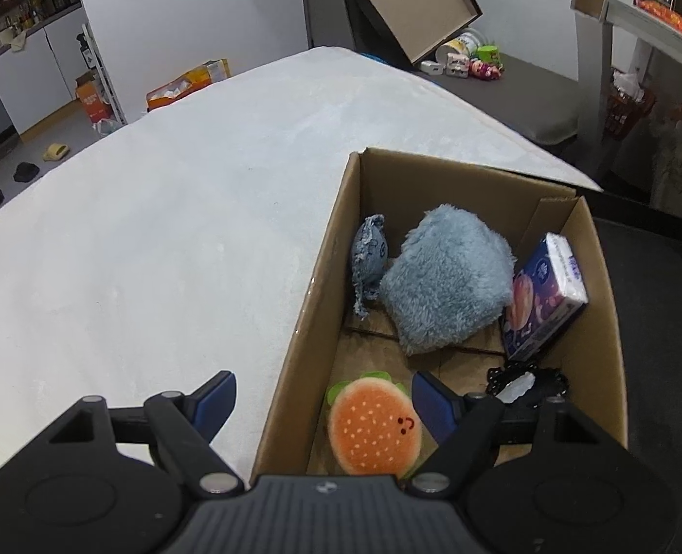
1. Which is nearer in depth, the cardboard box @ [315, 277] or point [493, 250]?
The cardboard box @ [315, 277]
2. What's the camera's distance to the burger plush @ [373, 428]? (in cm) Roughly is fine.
16 cm
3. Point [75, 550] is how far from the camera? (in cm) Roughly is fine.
3 cm
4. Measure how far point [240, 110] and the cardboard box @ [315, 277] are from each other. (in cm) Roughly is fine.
40 cm
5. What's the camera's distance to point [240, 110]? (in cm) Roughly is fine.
45 cm
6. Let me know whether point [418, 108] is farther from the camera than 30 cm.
Yes
